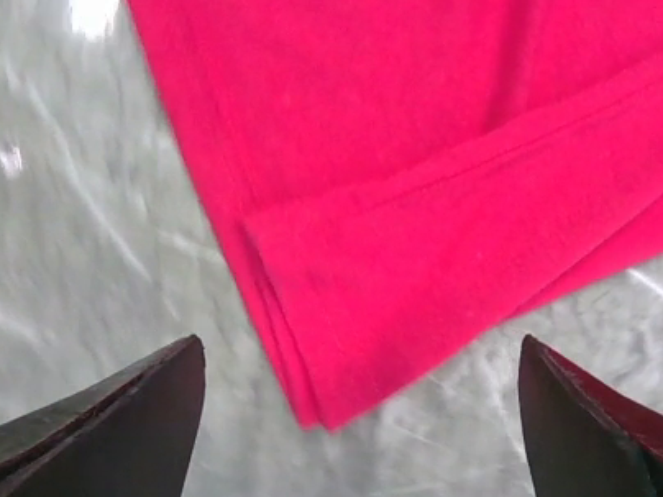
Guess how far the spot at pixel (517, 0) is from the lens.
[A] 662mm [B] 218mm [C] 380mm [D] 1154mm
[B] 218mm
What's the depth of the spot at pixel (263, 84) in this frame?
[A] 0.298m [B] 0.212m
[B] 0.212m
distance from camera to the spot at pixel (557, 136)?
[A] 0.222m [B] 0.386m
[A] 0.222m
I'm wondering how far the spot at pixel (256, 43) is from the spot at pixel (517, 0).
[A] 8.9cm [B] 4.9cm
[A] 8.9cm
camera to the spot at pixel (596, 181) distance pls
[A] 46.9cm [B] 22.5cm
[B] 22.5cm
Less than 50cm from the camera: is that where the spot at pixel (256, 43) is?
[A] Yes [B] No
[A] Yes
